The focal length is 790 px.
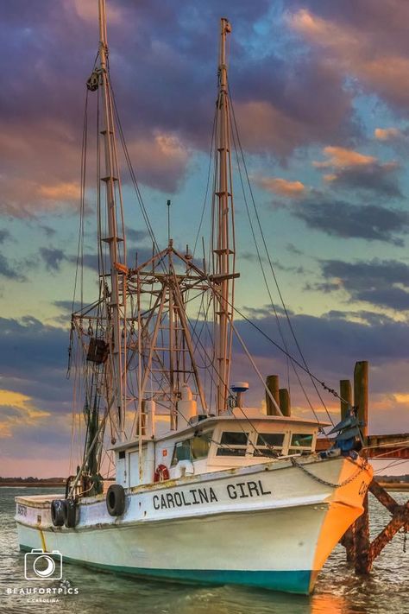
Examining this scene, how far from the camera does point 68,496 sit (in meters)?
31.4

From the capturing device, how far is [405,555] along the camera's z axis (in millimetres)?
35875

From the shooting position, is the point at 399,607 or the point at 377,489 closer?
the point at 399,607

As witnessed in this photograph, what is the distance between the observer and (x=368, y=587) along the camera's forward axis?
2541 centimetres

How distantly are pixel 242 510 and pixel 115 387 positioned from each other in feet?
28.8

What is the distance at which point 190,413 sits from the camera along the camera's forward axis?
83.8 feet

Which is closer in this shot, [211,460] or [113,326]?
[211,460]

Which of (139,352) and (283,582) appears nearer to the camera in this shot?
(283,582)

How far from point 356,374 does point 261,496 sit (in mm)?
9190

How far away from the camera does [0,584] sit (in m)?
27.0

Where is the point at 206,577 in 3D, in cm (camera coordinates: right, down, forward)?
(6, 758, 2223)

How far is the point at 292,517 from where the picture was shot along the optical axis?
20656 millimetres

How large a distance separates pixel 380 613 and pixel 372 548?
6750mm

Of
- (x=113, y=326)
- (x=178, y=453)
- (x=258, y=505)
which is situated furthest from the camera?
(x=113, y=326)

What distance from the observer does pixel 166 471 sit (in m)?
24.8

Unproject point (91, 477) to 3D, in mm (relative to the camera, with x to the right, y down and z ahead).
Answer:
(-4269, 6477, 30031)

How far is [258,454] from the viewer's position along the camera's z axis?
76.9ft

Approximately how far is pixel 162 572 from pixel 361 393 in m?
9.65

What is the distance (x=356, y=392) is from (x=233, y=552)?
897cm

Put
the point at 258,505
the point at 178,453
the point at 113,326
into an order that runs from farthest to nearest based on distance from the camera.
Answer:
the point at 113,326, the point at 178,453, the point at 258,505

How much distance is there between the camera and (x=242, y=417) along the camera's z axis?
23125 mm

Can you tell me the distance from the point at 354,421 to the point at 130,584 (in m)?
9.07

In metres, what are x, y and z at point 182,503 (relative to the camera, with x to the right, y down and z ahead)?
(-0.63, 5.60, 22.53)
